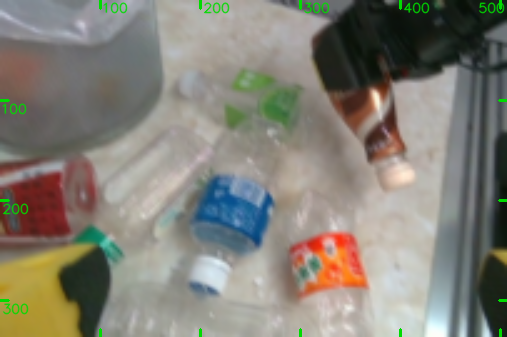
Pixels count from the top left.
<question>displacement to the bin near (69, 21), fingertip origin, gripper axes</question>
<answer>Left 16.2 cm, up 2.4 cm, forward 20.4 cm.</answer>
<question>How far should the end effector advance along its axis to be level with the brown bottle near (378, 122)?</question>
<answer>Approx. 22.9 cm.</answer>
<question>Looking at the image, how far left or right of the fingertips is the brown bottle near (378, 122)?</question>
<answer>Right 7.5 cm.</answer>
